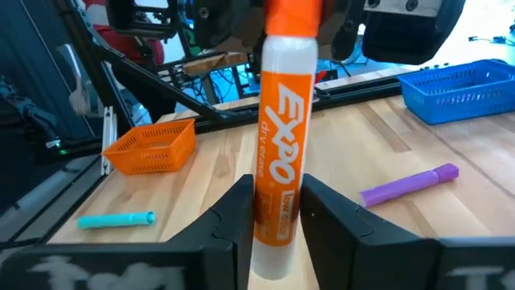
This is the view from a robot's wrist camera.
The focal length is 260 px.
Image up/down needed from the tool axis for the orange-capped white marker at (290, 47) ... up
the orange tray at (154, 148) fingertip range (centimetres) ... 39.5
